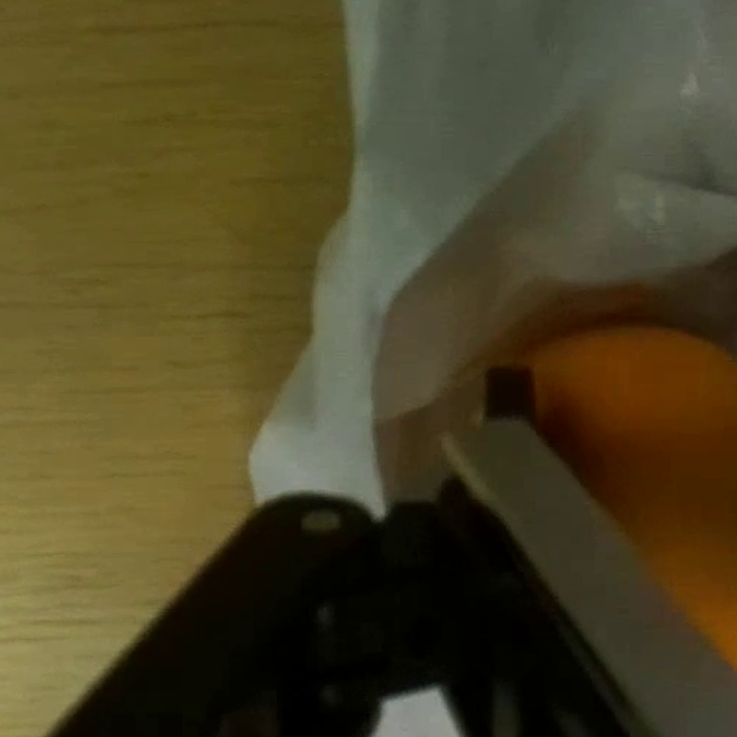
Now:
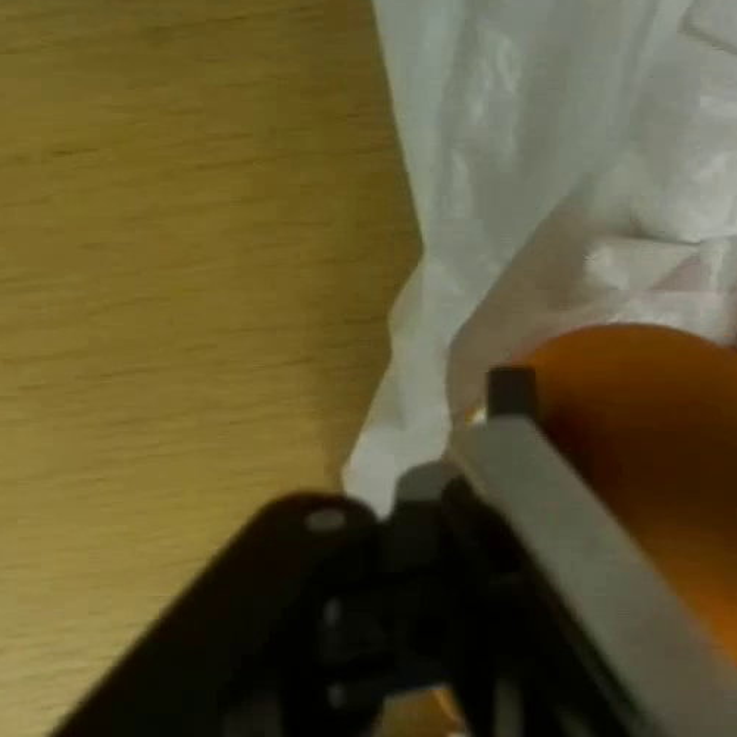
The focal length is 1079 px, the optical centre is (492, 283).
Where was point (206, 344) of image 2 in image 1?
[94, 282]
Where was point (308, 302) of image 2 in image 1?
[235, 238]
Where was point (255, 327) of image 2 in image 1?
[161, 265]
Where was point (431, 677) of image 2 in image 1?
on the gripper
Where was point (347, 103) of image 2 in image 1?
out of view
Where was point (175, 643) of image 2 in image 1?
on the gripper
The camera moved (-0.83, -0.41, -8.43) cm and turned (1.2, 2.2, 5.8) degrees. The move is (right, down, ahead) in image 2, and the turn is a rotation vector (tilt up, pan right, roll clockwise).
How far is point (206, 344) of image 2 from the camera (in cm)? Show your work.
Match in image 1: (94, 282)
Lens distortion: small
Corrected for the turn = (94, 282) rotated by (-1.2, -2.2, -5.8) degrees = (49, 348)
Disparity in x = 49 - 206 = -157 px
Pixels from centre = 49 - 492 = -443 px
Depth = (focal length * move right - pixels from centre * move ahead) / disparity = (1079 * (-0.83) - (-443) * (-8.43)) / (-157) = (-895.57 - 3734.49) / (-157) = -4630.06 / (-157) = 29.5 cm
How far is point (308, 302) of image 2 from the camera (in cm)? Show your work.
Match in image 1: (235, 238)
Lens distortion: small
Corrected for the turn = (235, 238) rotated by (-1.2, -2.2, -5.8) degrees = (189, 289)
Disparity in x = 189 - 308 = -119 px
Pixels from centre = 189 - 492 = -303 px
Depth = (focal length * move right - pixels from centre * move ahead) / disparity = (1079 * (-0.83) - (-303) * (-8.43)) / (-119) = (-895.57 - 2554.29) / (-119) = -3449.86 / (-119) = 29.0 cm
